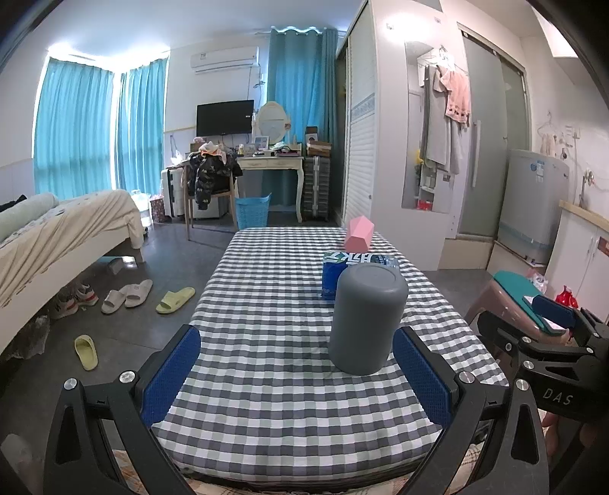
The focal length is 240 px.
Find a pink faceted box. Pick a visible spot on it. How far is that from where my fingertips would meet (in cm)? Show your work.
Where the fingertips would meet: pixel (295, 321), depth ≈ 13.1 cm
Pink faceted box: pixel (360, 229), depth ≈ 48.2 cm
Ahead = object depth − fingertip depth = 48.2 − 13.1 = 35.1 cm
Right of the fingertips ≈ 13.7 cm
Down from the fingertips ≈ -10.1 cm
Total distance = √(ahead² + right² + down²) = √(35.1² + 13.7² + (-10.1)²) = 39.0 cm
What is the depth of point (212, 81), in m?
2.15
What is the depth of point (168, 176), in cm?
230.5
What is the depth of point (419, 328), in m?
0.27
